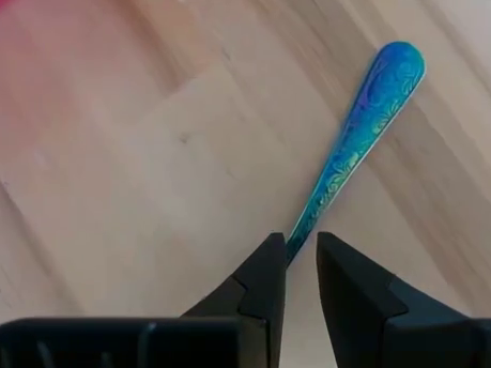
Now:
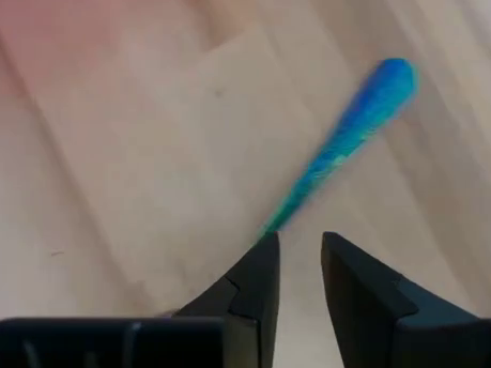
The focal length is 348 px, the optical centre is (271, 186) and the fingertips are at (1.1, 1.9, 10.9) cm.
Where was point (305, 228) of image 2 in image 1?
[303, 273]
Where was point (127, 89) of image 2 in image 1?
[88, 145]
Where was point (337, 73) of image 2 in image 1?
[310, 101]
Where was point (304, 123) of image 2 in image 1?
[283, 160]
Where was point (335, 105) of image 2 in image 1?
[313, 136]
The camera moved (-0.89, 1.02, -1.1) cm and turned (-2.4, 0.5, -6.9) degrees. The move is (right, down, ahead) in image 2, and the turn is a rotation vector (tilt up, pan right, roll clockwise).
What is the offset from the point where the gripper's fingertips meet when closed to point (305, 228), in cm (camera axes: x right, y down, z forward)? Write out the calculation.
Same point in image 1: (303, 273)
Lens distortion: small
Corrected for the turn = (303, 273) rotated by (2.4, -0.5, 6.9) degrees = (290, 261)
Disparity in y = 261 - 228 = 33 px
Pixels from centre = 261 - 186 = 75 px
Depth = (focal length * move down - pixels from centre * move ahead) / disparity = (348 * 1.02 - 75 * (-1.1)) / 33 = (354.96 - (-82.5)) / 33 = 437.46 / 33 = 13.3 cm
Right of the camera = (x - centre x) * depth / focal length = (305 - 271) * 13.3 / 348 = 1.3 cm
Down from the camera = (y - centre y) * depth / focal length = (228 - 186) * 13.3 / 348 = 1.6 cm
Offset = (right, down, depth) - fingertips = (1.3, 1.6, 13.3) - (1.1, 1.9, 10.9) = (0.2, -0.3, 2.4) cm
Is that point where the fingertips would close? no
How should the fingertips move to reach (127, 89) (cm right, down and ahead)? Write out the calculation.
Same point in image 1: (88, 145)
Lens distortion: small
Corrected for the turn = (88, 145) rotated by (2.4, -0.5, 6.9) degrees = (90, 108)
Disparity in x = 90 - 127 = -37 px
Pixels from centre = 90 - 271 = -181 px
Depth = (focal length * move right - pixels from centre * move ahead) / disparity = (348 * (-0.89) - (-181) * (-1.1)) / (-37) = (-309.72 - 199.1) / (-37) = -508.82 / (-37) = 13.8 cm
Right of the camera = (x - centre x) * depth / focal length = (127 - 271) * 13.8 / 348 = -5.7 cm
Down from the camera = (y - centre y) * depth / focal length = (89 - 186) * 13.8 / 348 = -3.8 cm
Offset = (right, down, depth) - fingertips = (-5.7, -3.8, 13.8) - (1.1, 1.9, 10.9) = (-6.8, -5.7, 2.9) cm
Is that point where the fingertips would close? no
